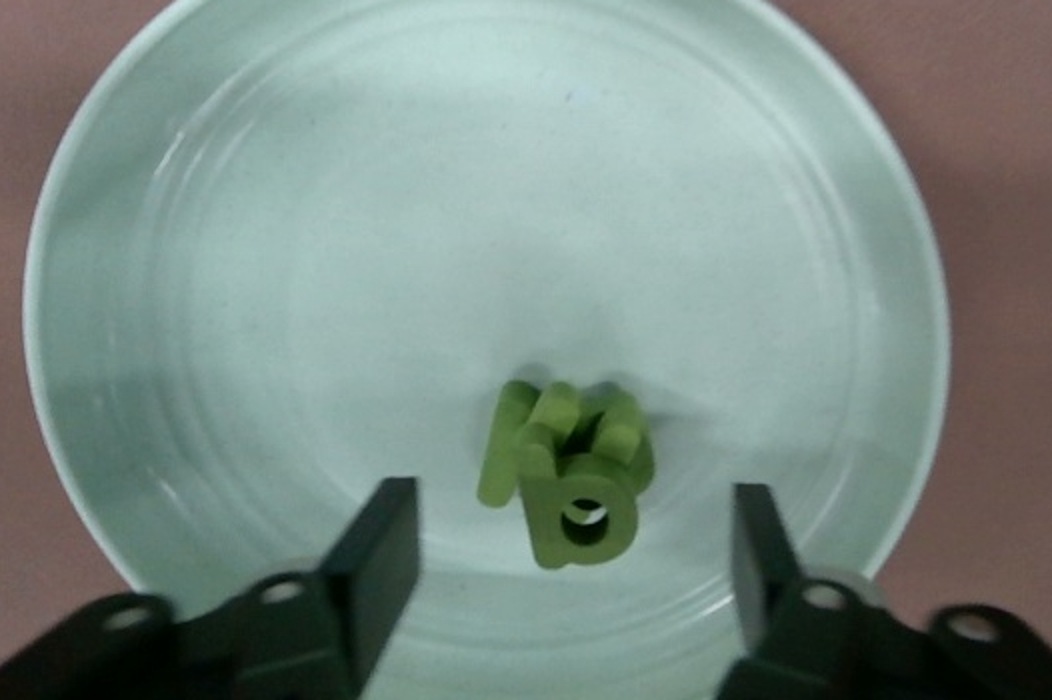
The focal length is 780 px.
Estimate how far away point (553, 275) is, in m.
0.183
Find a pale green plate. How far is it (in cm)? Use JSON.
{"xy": [433, 155], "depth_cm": 17.5}
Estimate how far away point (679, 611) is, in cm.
20.2
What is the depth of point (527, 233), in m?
0.181
